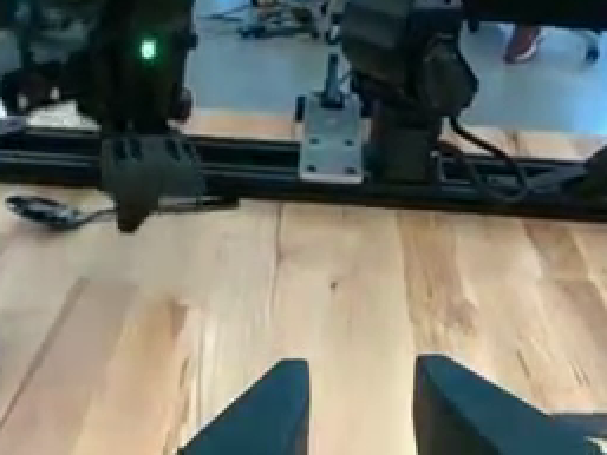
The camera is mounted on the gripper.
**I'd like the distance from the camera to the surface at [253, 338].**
46 centimetres

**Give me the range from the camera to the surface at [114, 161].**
41 centimetres

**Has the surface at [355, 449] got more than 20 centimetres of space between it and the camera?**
yes

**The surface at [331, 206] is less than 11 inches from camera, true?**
no

